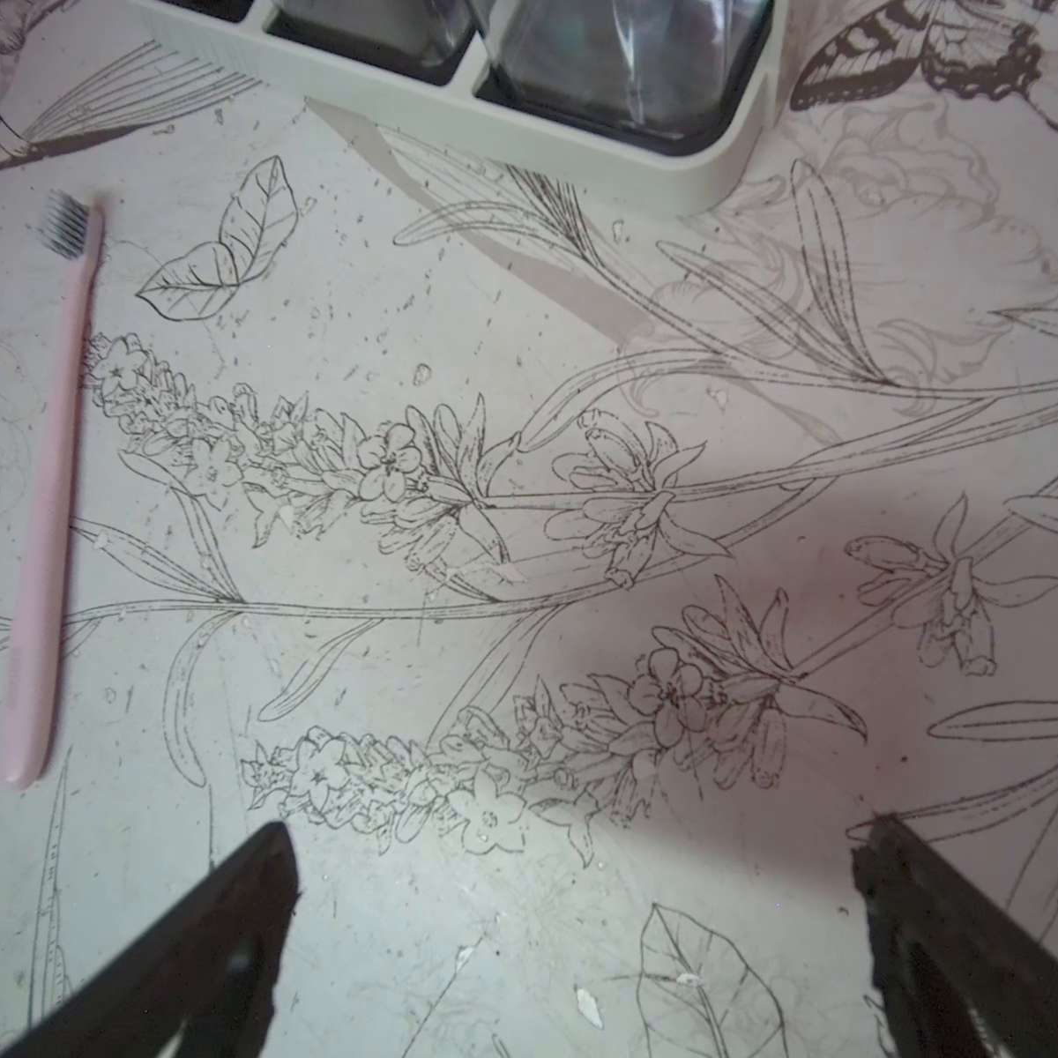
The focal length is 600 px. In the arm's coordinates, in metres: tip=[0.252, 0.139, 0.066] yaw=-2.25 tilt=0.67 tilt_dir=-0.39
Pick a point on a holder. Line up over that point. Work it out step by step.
Holder: pixel (570, 145)
Where the gripper would land: (630, 774)
Gap right in the image ≈ -0.013 m
Gap up in the image ≈ 0.154 m
Image right, in the arm's axes = (cos(yaw), sin(yaw)) = (cos(-2.25), sin(-2.25)) = (-0.628, -0.778)
Image up, in the arm's axes = (-sin(yaw), cos(yaw)) = (0.778, -0.628)
Move = gap right × image right + gap up × image up = -0.013 × (-0.628, -0.778) + 0.154 × (0.778, -0.628) = (0.128, -0.087) m
Goal = tip + move = (0.252, 0.139) + (0.128, -0.087) = (0.380, 0.052) m
Distance to move = √(0.128² + (-0.087)²) = 0.155 m
Lined up to begin with (within 0.02 m)? 0.155 ≥ 0.02, so no
